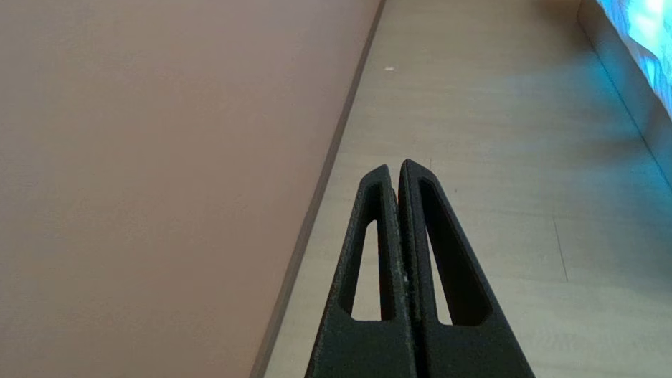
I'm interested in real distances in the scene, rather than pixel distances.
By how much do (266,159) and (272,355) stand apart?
1.198 feet

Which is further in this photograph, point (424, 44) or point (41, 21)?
point (424, 44)

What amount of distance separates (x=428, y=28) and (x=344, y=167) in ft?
3.238

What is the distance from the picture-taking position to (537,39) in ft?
5.941

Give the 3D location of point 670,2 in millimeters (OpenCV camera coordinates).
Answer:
(631, -352, 845)

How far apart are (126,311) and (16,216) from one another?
6.20 inches

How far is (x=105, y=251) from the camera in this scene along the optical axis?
40.5 cm

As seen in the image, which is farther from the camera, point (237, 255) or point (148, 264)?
point (237, 255)

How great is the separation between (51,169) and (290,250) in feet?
2.127

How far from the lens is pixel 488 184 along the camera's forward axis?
117.8cm

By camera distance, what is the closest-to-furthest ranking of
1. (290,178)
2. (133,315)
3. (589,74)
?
(133,315) → (290,178) → (589,74)

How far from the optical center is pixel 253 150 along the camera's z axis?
733mm

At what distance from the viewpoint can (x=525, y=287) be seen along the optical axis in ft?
3.077

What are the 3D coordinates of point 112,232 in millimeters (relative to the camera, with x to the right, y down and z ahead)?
(-194, 39, 414)

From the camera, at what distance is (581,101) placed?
1.457 metres

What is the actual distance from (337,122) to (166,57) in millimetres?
864

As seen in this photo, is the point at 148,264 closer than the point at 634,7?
Yes

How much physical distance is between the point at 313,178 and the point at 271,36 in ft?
1.305

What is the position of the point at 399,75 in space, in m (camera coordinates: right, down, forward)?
(0.228, -0.397, 1.635)

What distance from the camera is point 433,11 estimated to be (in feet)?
6.781

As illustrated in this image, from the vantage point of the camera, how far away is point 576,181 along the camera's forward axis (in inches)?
46.05

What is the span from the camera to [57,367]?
359 mm

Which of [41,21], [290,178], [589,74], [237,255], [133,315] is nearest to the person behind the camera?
[41,21]
